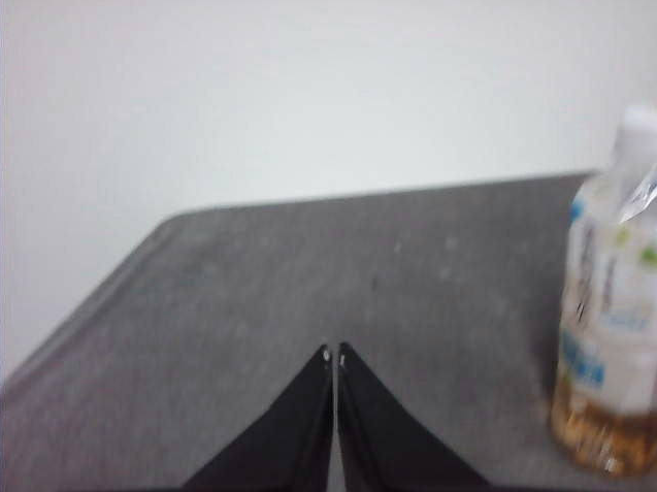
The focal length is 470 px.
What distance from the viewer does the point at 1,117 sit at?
2.354ft

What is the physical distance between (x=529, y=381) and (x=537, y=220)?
279 millimetres

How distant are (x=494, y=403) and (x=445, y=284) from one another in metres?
0.160

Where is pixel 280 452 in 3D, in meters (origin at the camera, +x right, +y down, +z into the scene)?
(-0.008, 0.033, 0.075)

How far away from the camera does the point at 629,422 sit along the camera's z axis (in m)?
0.258

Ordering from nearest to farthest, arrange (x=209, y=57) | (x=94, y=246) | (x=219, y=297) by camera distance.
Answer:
(x=219, y=297), (x=209, y=57), (x=94, y=246)

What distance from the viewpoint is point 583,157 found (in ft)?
2.180

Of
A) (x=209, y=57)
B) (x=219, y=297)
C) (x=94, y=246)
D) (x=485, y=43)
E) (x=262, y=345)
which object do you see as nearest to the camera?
(x=262, y=345)

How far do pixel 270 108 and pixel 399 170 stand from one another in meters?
0.209

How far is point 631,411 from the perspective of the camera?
255 mm

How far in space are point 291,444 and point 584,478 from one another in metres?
0.274

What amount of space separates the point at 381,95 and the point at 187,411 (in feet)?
1.567

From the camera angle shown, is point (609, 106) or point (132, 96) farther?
point (132, 96)

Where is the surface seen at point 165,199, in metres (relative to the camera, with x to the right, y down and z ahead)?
(-0.261, -0.075, 0.757)

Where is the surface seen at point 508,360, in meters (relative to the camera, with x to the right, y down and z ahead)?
(0.143, 0.091, 0.370)

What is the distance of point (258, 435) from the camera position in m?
0.080

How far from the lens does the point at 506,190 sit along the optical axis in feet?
2.179

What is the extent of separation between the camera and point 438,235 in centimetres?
57.1

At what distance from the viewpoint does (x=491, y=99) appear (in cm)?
64.1

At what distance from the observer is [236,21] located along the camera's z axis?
0.628 m

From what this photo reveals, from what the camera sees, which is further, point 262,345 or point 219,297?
point 219,297

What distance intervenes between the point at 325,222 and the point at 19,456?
16.80 inches

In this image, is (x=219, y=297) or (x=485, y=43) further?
(x=485, y=43)
